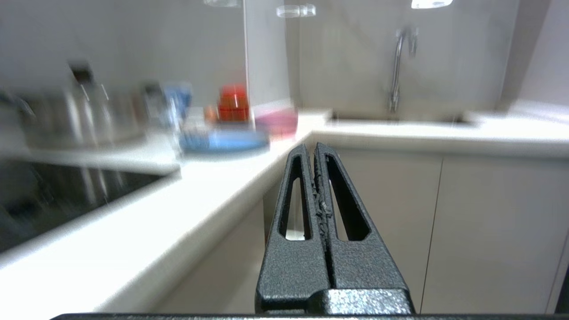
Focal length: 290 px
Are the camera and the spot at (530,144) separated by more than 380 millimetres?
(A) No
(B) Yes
(B) Yes
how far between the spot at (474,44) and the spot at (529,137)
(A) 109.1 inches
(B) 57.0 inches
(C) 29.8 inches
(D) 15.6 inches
(C) 29.8 inches
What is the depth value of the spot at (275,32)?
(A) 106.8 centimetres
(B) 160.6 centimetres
(A) 106.8 centimetres
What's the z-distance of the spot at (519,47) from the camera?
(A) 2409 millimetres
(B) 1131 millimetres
(B) 1131 millimetres
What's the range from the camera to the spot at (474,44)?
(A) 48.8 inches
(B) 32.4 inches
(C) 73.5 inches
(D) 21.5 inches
(A) 48.8 inches
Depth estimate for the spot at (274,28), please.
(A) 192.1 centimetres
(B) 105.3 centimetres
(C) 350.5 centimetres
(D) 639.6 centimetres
(B) 105.3 centimetres
